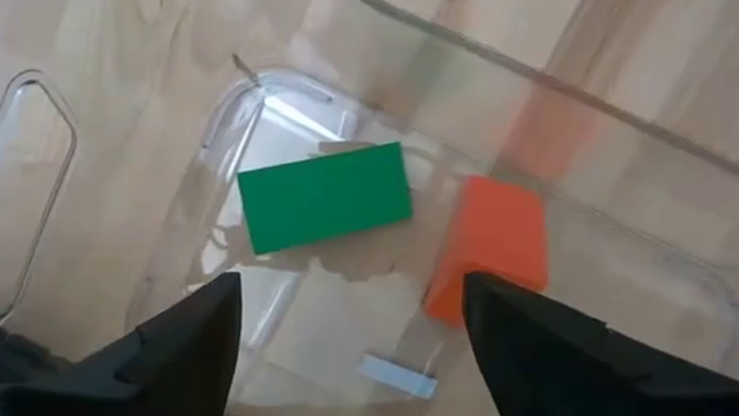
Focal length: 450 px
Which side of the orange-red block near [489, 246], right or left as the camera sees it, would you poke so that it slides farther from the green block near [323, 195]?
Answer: left
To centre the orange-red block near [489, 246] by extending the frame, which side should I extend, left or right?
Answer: right
